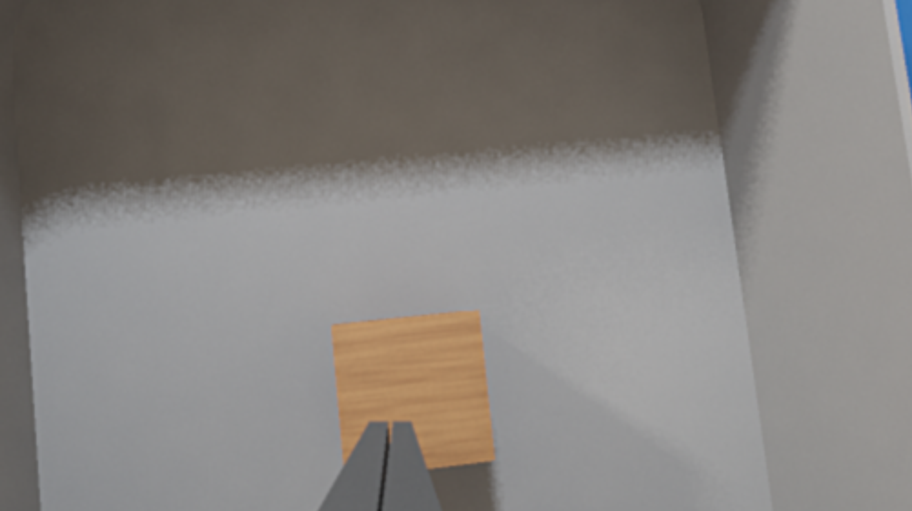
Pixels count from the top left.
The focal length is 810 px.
Input: What's the planar correction from the current tool axis to the surface at (843,6)?
(A) left: 3.7 inches and down: 2.8 inches (B) right: 3.7 inches and down: 2.8 inches (C) right: 3.7 inches and up: 2.8 inches (D) left: 3.7 inches and up: 2.8 inches
Output: C
Input: Along the gripper's pointing direction, would the bin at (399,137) lie beyond a 2 inches advance?
(A) Yes (B) No
Output: A
Input: The gripper tips — how far from the cube at (415,382)?
(A) 1.3 inches (B) 0.4 inches (C) 0.7 inches (D) 0.2 inches
Output: A
Input: What's the depth to the surface at (843,6)?
(A) 10.4 inches (B) 6.6 inches (C) 16.2 inches
Output: B
